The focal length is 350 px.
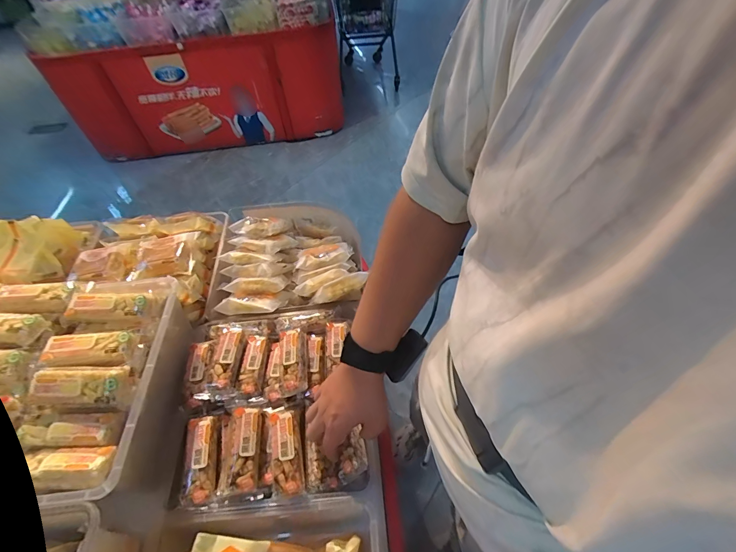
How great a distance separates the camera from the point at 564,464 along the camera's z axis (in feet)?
0.704

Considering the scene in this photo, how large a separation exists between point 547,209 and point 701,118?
7.0 cm

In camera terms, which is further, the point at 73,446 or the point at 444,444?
the point at 73,446

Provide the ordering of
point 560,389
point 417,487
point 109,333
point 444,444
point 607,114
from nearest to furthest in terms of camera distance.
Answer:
point 607,114
point 560,389
point 444,444
point 109,333
point 417,487

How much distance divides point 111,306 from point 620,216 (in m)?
0.584

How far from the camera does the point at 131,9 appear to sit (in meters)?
2.004

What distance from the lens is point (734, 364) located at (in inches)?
5.26

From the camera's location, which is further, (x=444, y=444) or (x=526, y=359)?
(x=444, y=444)

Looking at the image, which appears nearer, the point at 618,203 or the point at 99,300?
the point at 618,203

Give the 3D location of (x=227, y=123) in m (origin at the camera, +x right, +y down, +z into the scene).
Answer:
(-0.910, -0.991, 2.291)

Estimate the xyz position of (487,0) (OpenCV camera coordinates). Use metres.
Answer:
(0.081, -0.188, 0.242)

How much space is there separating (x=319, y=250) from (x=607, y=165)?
0.620 m

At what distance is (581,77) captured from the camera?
0.546 ft

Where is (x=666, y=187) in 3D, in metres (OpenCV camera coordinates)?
(0.120, -0.035, 0.142)

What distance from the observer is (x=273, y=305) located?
25.23 inches

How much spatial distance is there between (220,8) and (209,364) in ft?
7.171

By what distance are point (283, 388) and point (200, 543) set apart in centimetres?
20.0

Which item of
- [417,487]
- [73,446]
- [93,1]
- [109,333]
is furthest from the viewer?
[93,1]

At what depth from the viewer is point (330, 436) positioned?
0.457 meters

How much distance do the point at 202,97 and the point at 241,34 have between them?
42.8cm

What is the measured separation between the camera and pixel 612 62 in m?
0.155

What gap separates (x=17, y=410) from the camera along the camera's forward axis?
0.429 metres

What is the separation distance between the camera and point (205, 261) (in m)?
0.750
